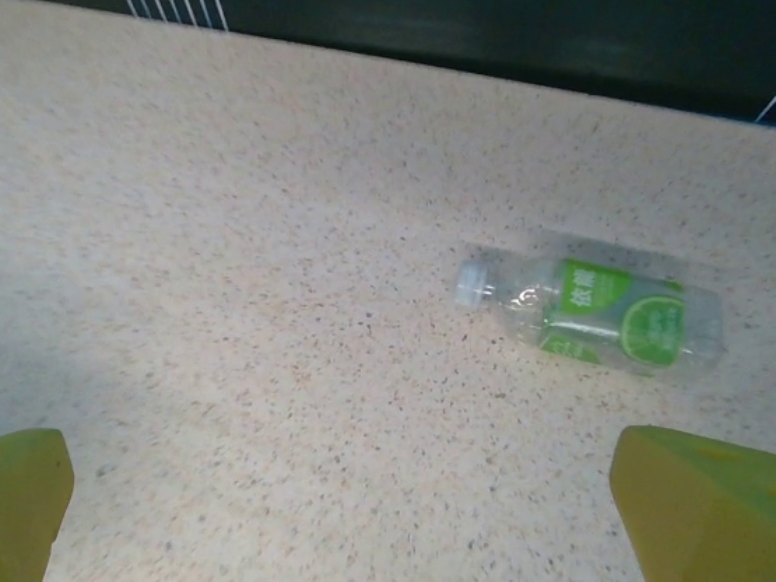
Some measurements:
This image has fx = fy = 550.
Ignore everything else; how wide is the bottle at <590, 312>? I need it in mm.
63 millimeters

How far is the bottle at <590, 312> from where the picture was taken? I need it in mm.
340 millimeters

